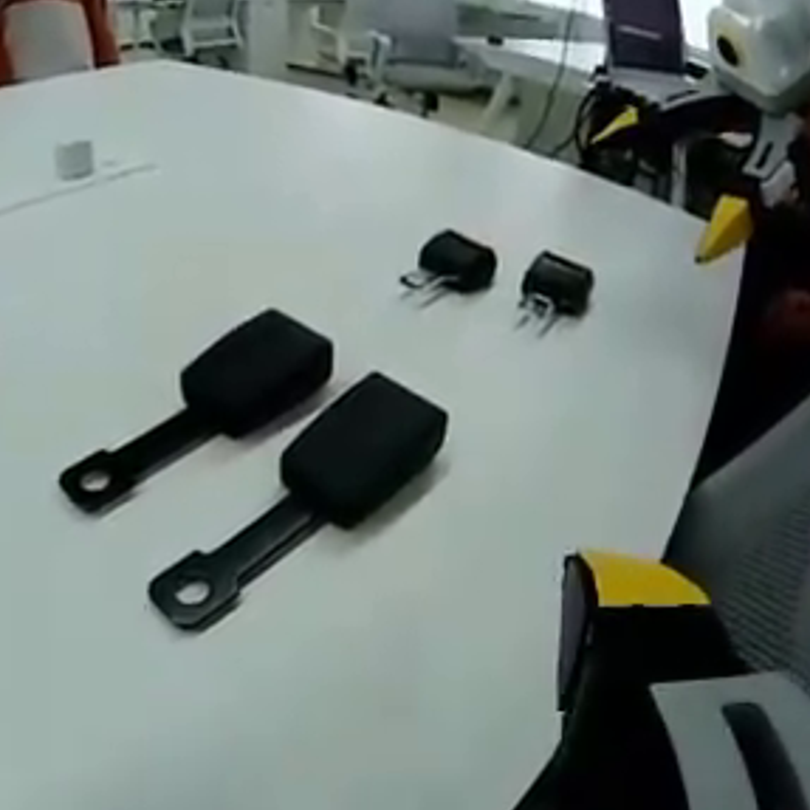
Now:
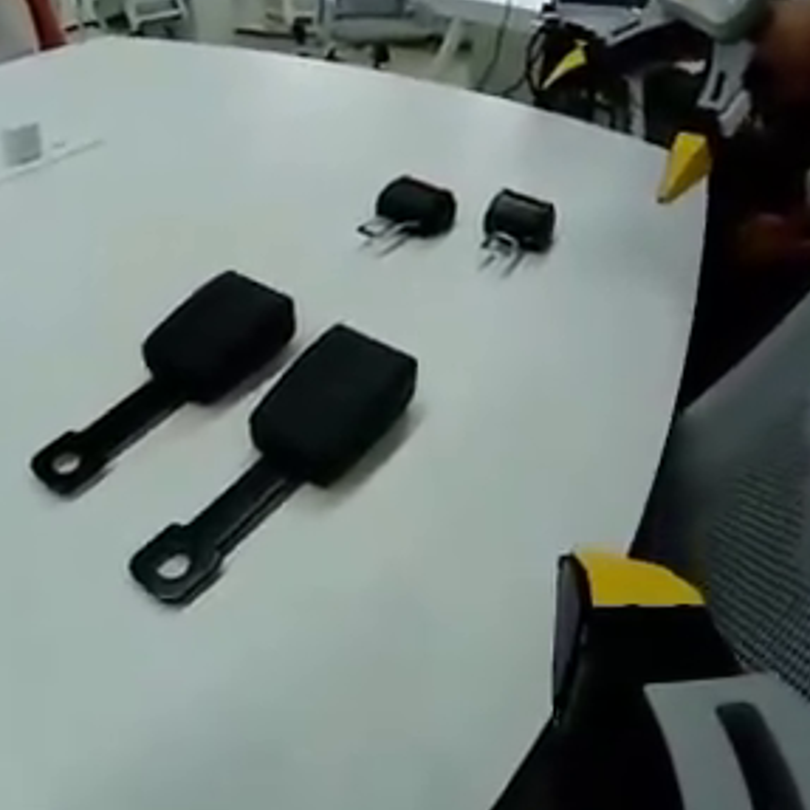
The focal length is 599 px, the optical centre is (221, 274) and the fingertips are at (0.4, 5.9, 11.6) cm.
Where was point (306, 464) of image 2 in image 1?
[330, 505]
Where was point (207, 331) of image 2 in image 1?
[245, 367]
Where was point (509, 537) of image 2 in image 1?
[522, 591]
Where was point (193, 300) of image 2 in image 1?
[233, 335]
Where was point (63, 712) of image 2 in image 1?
[67, 726]
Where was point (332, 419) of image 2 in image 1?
[360, 464]
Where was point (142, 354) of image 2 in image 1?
[179, 383]
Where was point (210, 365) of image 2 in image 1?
[245, 400]
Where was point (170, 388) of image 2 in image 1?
[204, 418]
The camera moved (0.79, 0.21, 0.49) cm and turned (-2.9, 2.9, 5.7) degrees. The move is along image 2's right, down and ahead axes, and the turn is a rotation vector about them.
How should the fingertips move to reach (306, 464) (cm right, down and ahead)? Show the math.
Same point in image 1: (330, 505)
Lens distortion: too large to triangulate
Estimated depth ≈ 23.8 cm
Right of the camera ≈ 3.5 cm
Down from the camera ≈ 7.9 cm
Offset = (right, down, depth) - fingertips = (3.5, 7.9, 23.8) - (0.4, 5.9, 11.6) = (3.1, 2.0, 12.2) cm
Is that point where the fingertips would close? no
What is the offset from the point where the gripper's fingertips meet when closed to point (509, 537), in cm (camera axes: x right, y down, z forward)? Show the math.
Same point in image 1: (522, 591)
Lens distortion: too large to triangulate
Estimated depth ≈ 21.1 cm
Right of the camera ≈ 12.0 cm
Down from the camera ≈ 10.9 cm
Offset = (right, down, depth) - fingertips = (12.0, 10.9, 21.1) - (0.4, 5.9, 11.6) = (11.6, 5.0, 9.5) cm
Is that point where the fingertips would close? no
